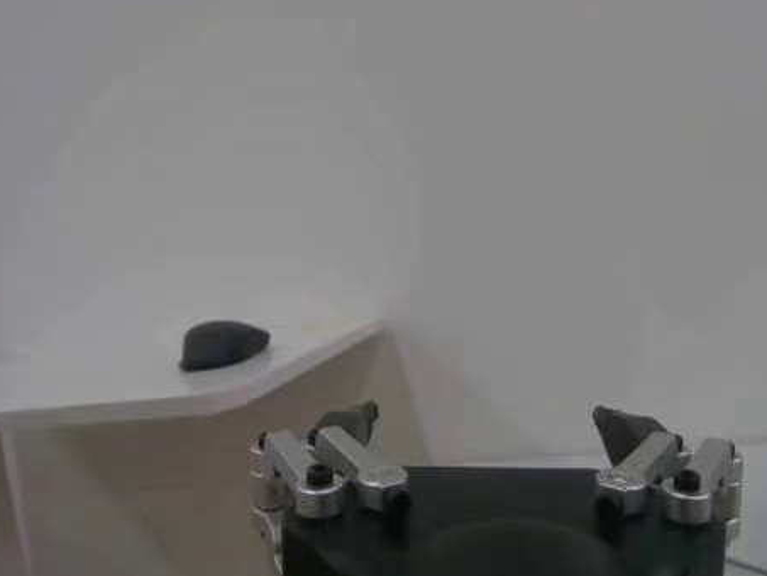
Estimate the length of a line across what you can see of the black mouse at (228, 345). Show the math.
Actual size ≈ 7.8 cm
Edge pixels: (183, 345), (266, 345)
Apparent size = 266 − 183 = 83 px
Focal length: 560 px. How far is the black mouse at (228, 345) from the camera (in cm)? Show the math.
Distance = focal length × actual size ÷ apparent size = 560 × 7.8 ÷ 83 = 52.6 cm
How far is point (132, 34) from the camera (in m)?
0.726
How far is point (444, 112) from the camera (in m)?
0.683
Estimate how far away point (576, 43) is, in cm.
64.8
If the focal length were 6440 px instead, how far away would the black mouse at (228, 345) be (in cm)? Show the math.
Distance = focal length × actual size ÷ apparent size = 6440 × 7.8 ÷ 83 = 605.2 cm
